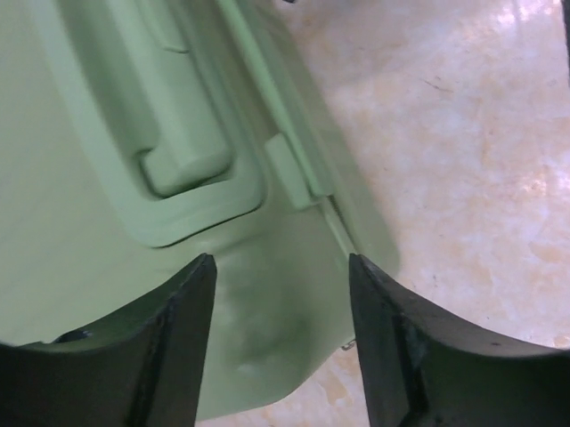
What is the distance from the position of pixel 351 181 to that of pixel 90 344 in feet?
1.137

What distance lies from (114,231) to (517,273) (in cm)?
31.9

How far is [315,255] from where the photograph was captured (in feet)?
0.781

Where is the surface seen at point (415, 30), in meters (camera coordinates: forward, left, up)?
(0.345, -0.117, 0.165)

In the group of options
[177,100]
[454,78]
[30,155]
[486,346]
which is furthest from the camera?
[454,78]

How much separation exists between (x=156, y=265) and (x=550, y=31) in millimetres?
337

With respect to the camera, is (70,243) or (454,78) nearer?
(70,243)

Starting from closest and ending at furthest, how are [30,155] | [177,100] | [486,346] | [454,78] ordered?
[486,346], [177,100], [30,155], [454,78]

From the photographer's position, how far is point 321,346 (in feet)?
0.728

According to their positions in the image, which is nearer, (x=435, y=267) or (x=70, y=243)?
(x=70, y=243)

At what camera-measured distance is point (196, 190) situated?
0.186 meters

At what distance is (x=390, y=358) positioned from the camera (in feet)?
0.297

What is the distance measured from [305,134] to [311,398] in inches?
13.18

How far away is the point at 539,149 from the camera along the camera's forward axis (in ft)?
1.022

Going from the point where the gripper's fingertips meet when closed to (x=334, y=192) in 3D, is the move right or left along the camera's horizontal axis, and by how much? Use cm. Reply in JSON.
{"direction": "right", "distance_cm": 3.5}

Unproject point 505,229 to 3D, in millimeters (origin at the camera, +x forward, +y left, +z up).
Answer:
(330, -189, -13)

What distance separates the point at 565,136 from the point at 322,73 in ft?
0.721

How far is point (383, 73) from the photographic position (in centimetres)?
36.4

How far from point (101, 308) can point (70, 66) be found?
0.442ft

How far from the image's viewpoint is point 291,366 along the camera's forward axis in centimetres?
20.4

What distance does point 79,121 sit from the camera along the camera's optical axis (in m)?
0.199

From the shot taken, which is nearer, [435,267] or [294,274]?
[294,274]

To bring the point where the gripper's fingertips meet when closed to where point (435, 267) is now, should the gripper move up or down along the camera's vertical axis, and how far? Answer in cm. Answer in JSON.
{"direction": "down", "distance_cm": 3.1}

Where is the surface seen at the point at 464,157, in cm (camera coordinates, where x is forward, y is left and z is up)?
(33.9, -15.8, 4.9)

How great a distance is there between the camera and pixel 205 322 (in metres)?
0.125

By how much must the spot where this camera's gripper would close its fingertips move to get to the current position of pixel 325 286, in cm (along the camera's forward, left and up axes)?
(8.9, -2.6, -2.6)

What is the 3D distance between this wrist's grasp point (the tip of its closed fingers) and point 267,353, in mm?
74
